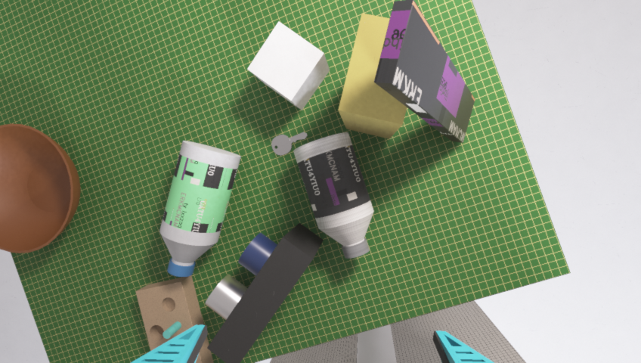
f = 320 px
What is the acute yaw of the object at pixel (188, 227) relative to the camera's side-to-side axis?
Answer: About 73°.
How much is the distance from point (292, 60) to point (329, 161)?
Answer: About 12 cm.
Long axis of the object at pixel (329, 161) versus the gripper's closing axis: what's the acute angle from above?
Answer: About 71°.
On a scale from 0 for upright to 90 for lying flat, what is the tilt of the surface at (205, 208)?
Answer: About 49°.
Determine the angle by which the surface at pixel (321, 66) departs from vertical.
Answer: About 0°.
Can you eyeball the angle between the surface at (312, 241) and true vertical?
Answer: About 0°.
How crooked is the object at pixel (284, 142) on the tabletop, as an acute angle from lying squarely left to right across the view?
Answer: About 22°.
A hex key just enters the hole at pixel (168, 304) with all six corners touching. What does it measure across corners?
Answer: About 2 cm.
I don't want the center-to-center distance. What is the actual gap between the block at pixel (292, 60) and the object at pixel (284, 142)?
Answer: About 3 cm.
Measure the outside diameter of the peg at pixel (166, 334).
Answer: About 1 cm.
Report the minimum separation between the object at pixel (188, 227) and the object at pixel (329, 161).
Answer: About 7 cm.
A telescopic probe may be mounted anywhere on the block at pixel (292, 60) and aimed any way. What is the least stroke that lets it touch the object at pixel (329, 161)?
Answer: About 5 cm.
